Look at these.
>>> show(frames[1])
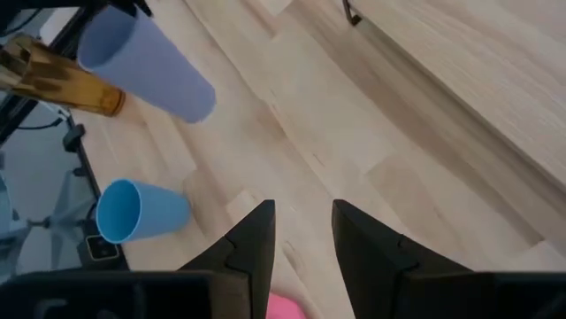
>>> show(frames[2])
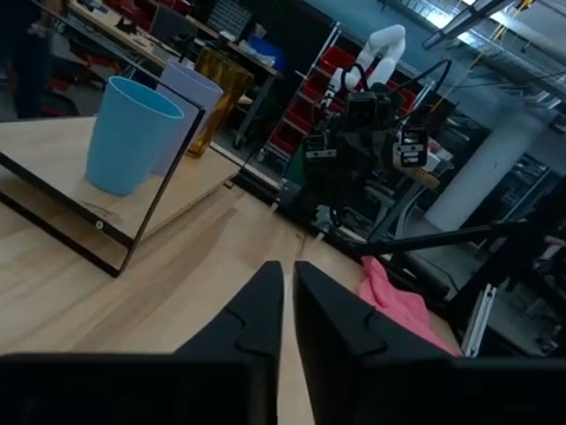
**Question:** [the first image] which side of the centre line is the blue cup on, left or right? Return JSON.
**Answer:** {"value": "left"}

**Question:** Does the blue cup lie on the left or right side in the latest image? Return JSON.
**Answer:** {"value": "left"}

